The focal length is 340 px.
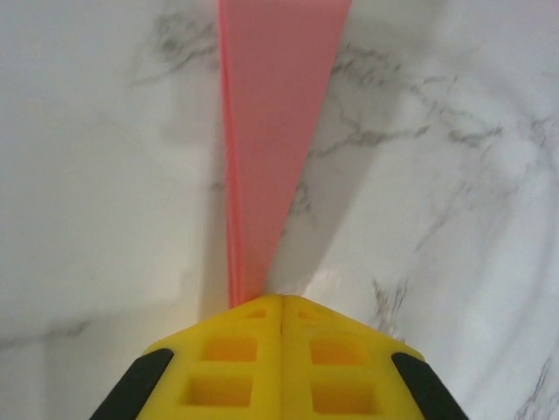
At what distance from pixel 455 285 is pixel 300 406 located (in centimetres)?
9.7

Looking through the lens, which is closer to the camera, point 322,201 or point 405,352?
point 405,352

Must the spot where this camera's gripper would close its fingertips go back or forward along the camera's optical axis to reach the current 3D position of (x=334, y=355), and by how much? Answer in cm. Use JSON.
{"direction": "back", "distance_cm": 2.3}

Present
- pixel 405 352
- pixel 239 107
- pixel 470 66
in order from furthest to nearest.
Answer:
pixel 470 66
pixel 239 107
pixel 405 352

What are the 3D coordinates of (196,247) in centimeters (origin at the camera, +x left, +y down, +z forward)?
(2.0, 0.9, 8.3)

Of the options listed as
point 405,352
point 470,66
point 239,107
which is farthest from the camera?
point 470,66

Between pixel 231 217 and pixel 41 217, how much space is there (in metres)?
0.040

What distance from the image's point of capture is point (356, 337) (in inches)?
2.73

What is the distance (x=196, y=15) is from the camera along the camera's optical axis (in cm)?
7.9

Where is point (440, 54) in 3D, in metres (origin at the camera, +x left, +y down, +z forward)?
(-0.054, -0.051, 0.113)

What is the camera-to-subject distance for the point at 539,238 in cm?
14.6

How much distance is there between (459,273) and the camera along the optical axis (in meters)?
0.125

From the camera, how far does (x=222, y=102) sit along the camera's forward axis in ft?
0.273

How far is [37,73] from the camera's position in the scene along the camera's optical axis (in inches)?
2.64

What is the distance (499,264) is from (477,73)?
0.074 m

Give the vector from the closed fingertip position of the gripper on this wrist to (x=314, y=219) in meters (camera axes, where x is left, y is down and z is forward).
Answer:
(-0.009, -0.027, 0.002)

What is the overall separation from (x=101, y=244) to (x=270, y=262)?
1.61 inches

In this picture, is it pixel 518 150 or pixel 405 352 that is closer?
pixel 405 352

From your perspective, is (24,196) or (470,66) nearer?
(24,196)

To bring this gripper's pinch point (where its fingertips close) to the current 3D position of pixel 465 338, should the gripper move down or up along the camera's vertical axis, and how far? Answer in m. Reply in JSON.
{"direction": "down", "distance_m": 0.020}

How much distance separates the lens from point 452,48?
0.378 ft

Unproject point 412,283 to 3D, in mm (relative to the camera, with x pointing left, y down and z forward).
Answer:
(-45, 25, 115)

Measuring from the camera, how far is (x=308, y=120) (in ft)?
0.306

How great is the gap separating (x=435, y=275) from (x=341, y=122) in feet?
0.210

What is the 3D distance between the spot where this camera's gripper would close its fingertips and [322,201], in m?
0.034

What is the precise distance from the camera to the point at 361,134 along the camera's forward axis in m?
0.102
